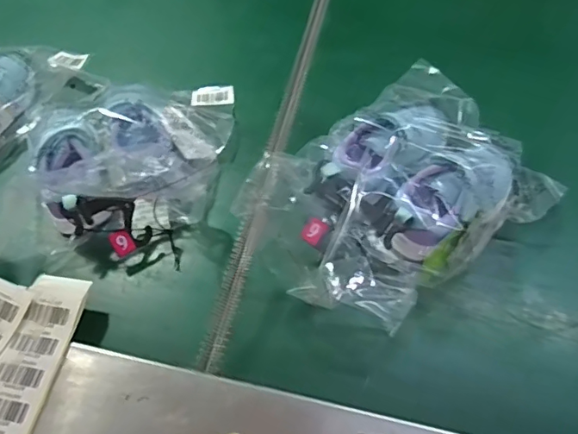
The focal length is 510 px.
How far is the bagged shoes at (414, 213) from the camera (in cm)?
50.0
